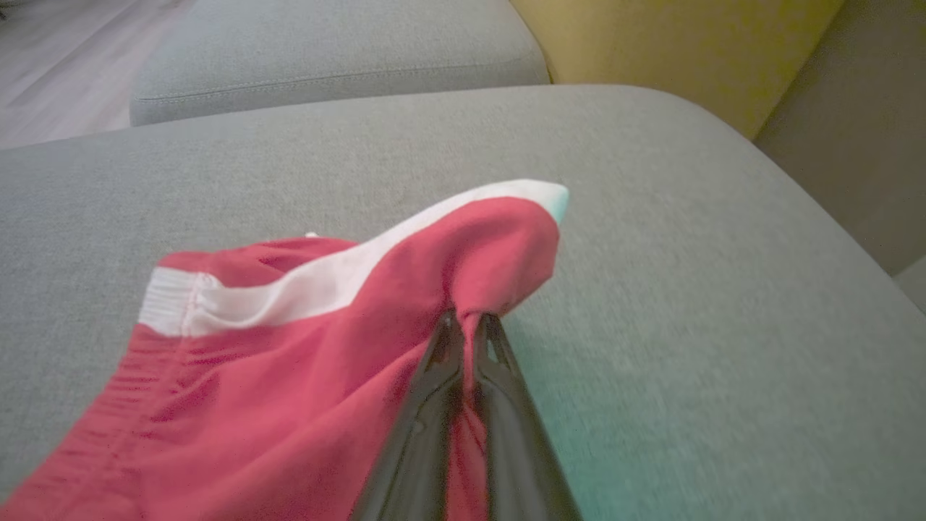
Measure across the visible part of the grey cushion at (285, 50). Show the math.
Real size ≈ 49.7 cm
Edge pixels: (145, 65), (525, 25)
Apparent size = √((525 - 145)² + (65 - 25)²) = 382 px
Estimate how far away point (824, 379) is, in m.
0.156
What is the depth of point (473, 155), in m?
0.241
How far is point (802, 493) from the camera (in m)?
0.129
